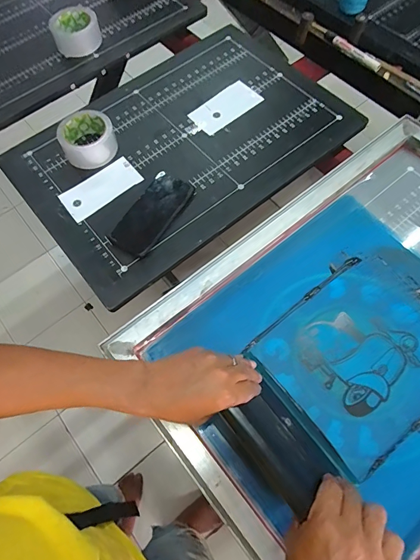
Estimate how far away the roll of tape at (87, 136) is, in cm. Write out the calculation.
Edge pixels: (57, 139), (116, 139)
Physical size ~ 11.0 cm
Apparent size = 116 - 57 = 59 px
Focal length ~ 370 px
Distance = focal length * physical size / apparent size = 370 * 11.0 / 59 = 69.0 cm
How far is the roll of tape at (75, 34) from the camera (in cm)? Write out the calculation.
Edge pixels: (67, 7), (87, 56)
Physical size ~ 11.7 cm
Apparent size = sqrt((87 - 67)**2 + (56 - 7)**2) = 53 px
Distance = focal length * physical size / apparent size = 370 * 11.7 / 53 = 81.7 cm
